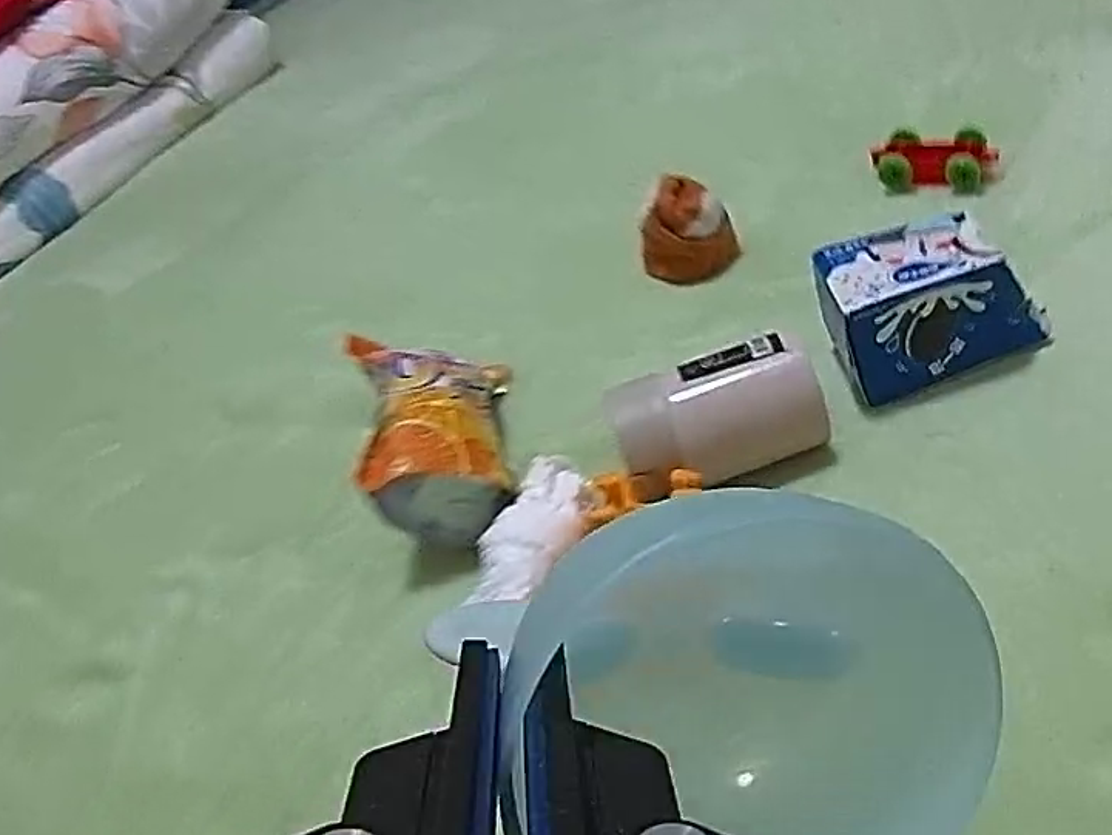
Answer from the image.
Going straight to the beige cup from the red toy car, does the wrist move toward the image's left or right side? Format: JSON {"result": "left"}
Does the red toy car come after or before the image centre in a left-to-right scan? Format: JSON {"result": "after"}
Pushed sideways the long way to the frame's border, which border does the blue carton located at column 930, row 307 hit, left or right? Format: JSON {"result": "left"}
